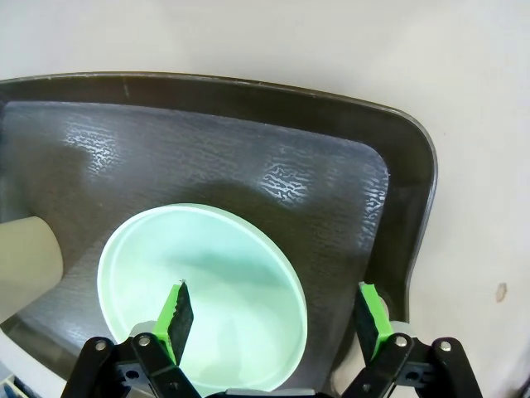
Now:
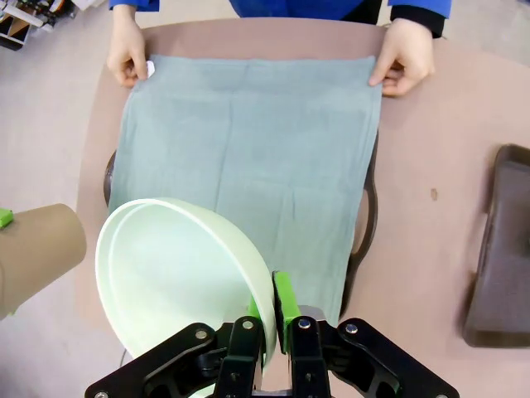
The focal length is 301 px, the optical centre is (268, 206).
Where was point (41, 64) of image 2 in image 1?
out of view
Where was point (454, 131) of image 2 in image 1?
out of view
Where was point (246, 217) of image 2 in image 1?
hidden
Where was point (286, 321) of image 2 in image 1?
on the gripper
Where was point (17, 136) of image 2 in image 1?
out of view
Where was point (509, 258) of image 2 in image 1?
out of view
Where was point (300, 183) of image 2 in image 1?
[243, 269]
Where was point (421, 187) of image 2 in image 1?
[485, 280]
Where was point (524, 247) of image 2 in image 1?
out of view
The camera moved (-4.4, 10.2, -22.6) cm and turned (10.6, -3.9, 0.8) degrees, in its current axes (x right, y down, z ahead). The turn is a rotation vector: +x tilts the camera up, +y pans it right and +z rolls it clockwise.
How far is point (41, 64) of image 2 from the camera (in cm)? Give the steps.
Same point in image 1: out of view, so can't triangulate
Estimated depth ≈ 165.8 cm
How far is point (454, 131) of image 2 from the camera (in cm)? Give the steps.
Same point in image 1: out of view, so can't triangulate
Estimated depth ≈ 35.5 cm
